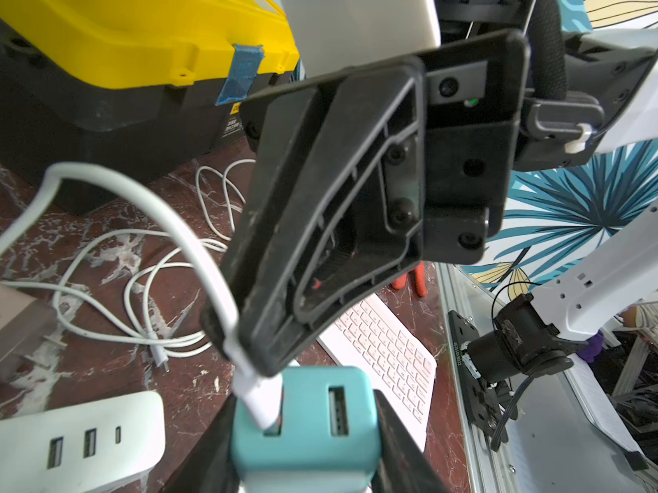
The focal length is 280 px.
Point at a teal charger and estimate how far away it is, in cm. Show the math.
Location: (320, 450)
Endpoints: (232, 429), (378, 429)
Size in pixels = 378 - 232 = 146 px
Physical size ≈ 3.9 cm
Depth = focal length × physical size / size in pixels = 280 × 3.9 / 146 = 7.5 cm
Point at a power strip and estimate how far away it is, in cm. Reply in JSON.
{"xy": [84, 447], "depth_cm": 14.8}
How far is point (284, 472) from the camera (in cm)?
6.9
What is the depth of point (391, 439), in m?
0.071
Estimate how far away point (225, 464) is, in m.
0.069
